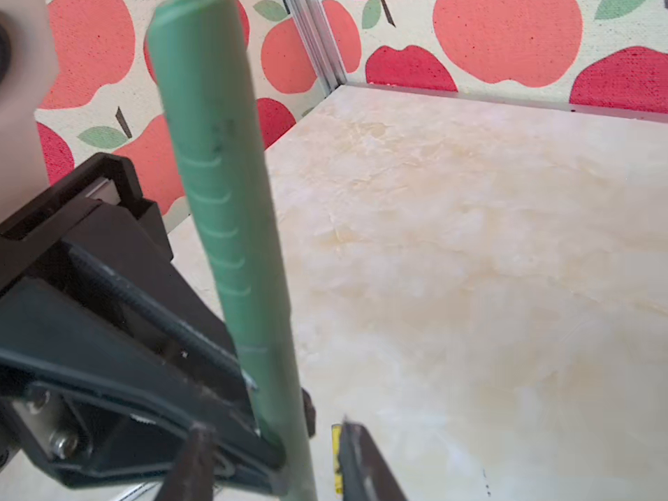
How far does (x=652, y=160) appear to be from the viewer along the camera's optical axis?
0.448 meters

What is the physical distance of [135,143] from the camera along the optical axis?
0.660 meters

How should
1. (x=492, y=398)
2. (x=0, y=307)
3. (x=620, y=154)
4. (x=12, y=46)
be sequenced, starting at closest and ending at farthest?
(x=12, y=46) < (x=0, y=307) < (x=492, y=398) < (x=620, y=154)

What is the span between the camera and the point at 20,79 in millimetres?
87

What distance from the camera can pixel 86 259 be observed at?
0.400 feet

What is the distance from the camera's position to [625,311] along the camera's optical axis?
14.53 inches

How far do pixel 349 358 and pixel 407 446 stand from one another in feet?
0.280

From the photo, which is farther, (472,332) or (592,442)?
(472,332)

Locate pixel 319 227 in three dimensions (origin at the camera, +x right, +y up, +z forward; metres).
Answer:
(-0.020, 0.029, 0.556)

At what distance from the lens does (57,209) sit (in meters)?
0.141

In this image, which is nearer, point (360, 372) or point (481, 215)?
point (360, 372)

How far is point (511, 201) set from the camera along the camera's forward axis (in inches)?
18.74

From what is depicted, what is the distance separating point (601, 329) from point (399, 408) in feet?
0.494

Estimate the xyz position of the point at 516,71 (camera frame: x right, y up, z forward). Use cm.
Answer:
(22.2, 21.2, 59.4)

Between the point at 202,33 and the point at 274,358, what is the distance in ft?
0.193

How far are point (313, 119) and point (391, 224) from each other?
0.308m

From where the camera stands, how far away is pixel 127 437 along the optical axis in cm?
13.7

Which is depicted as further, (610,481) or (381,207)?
(381,207)

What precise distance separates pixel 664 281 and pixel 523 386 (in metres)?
0.125

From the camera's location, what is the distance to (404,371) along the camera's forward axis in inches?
15.71

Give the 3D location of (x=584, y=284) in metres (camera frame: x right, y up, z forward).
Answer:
(0.187, -0.020, 0.394)

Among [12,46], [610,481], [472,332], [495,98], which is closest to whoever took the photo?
[12,46]

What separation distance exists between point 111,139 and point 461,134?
0.480m
